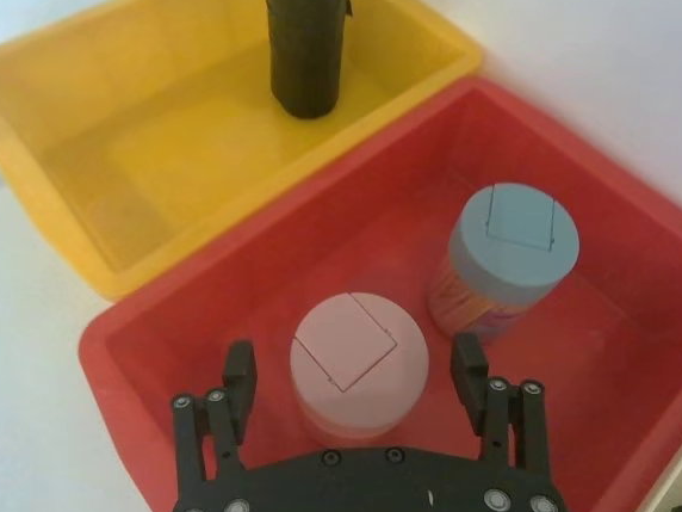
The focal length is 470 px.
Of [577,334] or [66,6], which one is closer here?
[577,334]

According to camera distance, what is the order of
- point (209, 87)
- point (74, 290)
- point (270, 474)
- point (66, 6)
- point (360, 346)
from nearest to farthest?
point (270, 474) → point (360, 346) → point (74, 290) → point (209, 87) → point (66, 6)

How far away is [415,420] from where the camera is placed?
0.765 ft

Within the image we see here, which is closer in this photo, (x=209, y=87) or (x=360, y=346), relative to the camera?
(x=360, y=346)

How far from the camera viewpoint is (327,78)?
28.9cm

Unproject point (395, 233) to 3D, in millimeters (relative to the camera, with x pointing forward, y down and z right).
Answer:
(279, -13, 32)

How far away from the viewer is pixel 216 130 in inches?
12.27

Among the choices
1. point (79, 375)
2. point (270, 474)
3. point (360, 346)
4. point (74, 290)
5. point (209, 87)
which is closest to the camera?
point (270, 474)

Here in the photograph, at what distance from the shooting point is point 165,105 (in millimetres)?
319

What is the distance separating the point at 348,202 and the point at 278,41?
0.357 ft

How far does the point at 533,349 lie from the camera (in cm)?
25.1

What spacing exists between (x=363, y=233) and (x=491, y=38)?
0.432 ft

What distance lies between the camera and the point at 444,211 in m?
0.288

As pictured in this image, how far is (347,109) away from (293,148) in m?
0.049

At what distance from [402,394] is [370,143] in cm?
12.3

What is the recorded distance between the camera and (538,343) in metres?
0.252

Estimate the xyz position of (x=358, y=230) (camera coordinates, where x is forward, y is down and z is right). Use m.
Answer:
(0.274, -0.015, 0.010)

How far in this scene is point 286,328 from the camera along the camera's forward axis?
249 mm

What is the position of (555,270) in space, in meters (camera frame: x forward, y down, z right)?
(0.184, 0.006, 0.084)

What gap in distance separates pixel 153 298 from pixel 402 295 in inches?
5.24

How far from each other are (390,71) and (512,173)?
11.1cm

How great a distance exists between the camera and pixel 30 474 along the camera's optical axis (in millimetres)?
218
